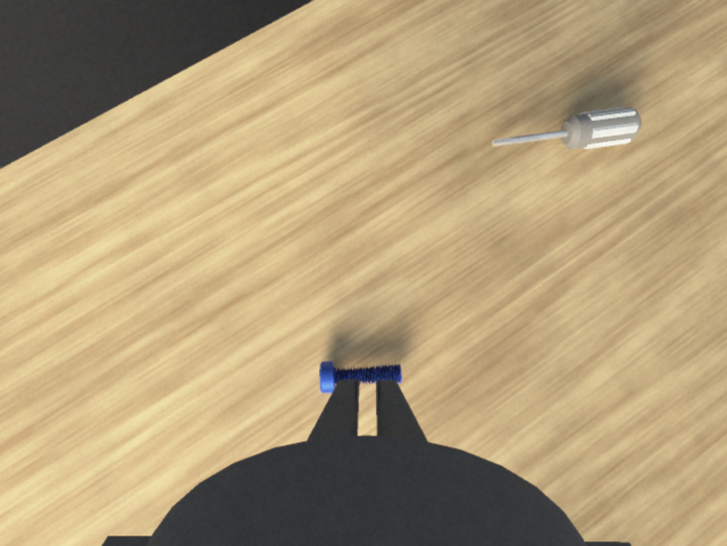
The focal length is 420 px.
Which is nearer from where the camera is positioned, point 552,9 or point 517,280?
point 517,280

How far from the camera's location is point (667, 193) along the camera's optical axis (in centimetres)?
24.4

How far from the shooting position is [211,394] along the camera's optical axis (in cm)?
21.4

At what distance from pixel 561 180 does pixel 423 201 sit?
8.2 centimetres

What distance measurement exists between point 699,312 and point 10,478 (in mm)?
365

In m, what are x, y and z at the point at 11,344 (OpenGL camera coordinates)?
(-0.180, -0.036, -0.215)

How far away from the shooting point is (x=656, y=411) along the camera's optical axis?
0.221 meters

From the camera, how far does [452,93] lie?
25.0 centimetres

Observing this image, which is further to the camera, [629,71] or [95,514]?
[629,71]

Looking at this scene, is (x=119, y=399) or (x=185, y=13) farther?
(x=185, y=13)

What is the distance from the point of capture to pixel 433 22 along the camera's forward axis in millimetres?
259

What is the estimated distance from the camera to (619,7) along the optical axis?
0.266 m

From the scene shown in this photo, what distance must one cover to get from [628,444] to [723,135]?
190 millimetres

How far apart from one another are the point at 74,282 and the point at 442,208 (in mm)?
202

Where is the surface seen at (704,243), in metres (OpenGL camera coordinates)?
(0.194, 0.016, -0.239)

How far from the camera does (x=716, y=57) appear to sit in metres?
0.262

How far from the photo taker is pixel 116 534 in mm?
201
